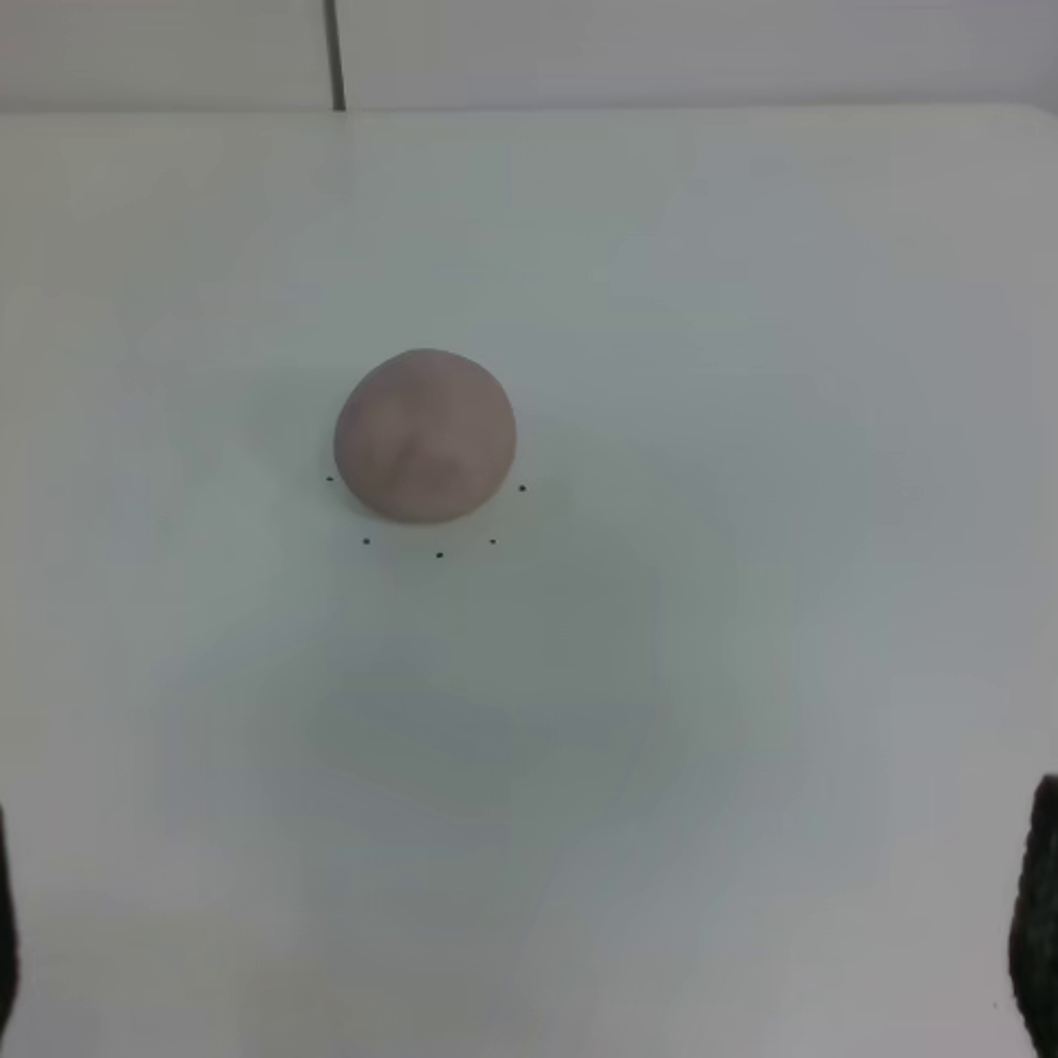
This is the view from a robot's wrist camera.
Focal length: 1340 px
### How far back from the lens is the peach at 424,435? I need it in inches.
18.5 in

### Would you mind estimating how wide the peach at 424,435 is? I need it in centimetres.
6.3 cm

